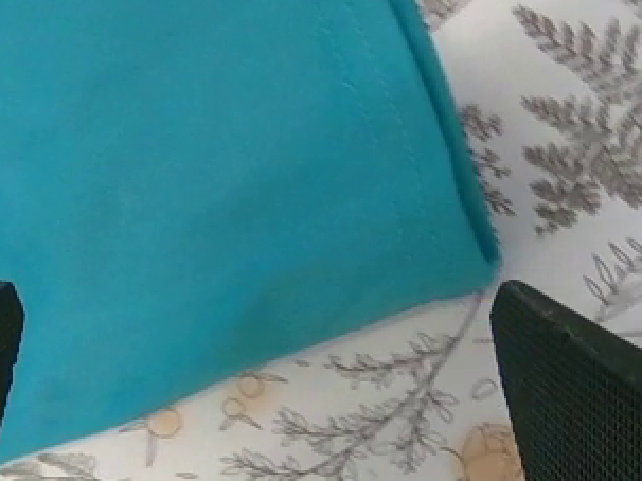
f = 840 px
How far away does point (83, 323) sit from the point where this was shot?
23.4 centimetres
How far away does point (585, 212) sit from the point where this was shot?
20.3 centimetres
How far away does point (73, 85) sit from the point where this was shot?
21.5 centimetres
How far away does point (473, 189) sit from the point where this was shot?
20.5 centimetres
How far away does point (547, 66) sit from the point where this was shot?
19.5 centimetres
